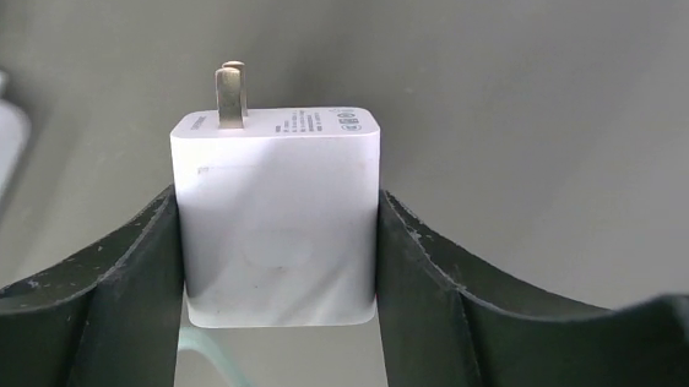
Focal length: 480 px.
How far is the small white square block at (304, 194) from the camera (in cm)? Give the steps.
True span ≈ 5.2 cm
Opposite edges: (175, 194), (378, 194)
Apparent span = 378 - 175 = 203 px
Distance from the camera = focal length * true span / apparent span = 480 * 5.2 / 203 = 12.3 cm
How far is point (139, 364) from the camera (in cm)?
8.9
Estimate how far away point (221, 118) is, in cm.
12.6
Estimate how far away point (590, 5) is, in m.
0.165
